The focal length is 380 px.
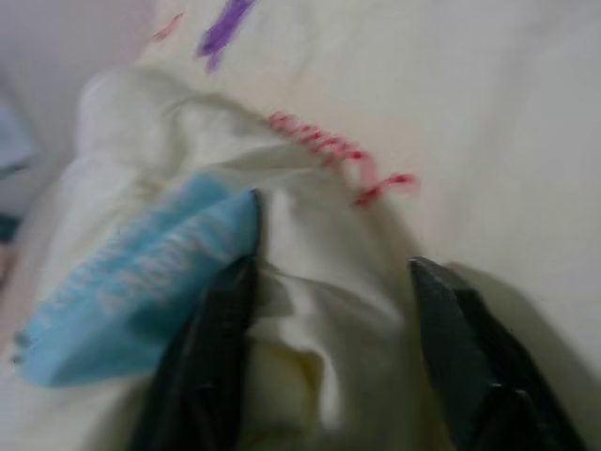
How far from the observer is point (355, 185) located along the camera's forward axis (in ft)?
0.514

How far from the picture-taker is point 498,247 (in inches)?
4.19

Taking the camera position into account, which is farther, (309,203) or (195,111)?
(195,111)

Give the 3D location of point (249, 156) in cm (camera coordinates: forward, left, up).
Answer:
(15.2, 2.1, 2.5)

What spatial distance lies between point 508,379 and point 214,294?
6.0cm

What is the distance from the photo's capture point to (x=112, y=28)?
32.99 inches

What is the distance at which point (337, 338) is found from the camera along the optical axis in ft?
0.280

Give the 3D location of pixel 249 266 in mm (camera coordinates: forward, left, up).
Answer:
(100, 14, -12)

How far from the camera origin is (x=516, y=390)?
0.066 meters

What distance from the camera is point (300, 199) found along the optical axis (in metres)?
0.118

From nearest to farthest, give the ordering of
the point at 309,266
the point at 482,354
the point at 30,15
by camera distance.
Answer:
the point at 482,354
the point at 309,266
the point at 30,15

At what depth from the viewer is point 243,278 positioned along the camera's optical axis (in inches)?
3.66

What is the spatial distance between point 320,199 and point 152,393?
0.074 m

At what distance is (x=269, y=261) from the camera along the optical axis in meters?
0.106

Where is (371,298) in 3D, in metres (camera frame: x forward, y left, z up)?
(0.097, -0.018, -0.020)

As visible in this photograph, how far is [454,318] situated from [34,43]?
106.7 cm

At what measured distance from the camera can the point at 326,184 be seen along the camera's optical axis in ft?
0.433

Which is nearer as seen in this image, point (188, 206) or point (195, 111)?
point (188, 206)

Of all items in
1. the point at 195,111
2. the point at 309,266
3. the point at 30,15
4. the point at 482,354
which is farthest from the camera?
the point at 30,15

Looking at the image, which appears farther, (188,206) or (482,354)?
(188,206)

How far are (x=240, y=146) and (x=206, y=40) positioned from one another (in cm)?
31.6

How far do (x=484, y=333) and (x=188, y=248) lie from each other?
0.237 feet

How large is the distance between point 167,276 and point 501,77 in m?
0.116
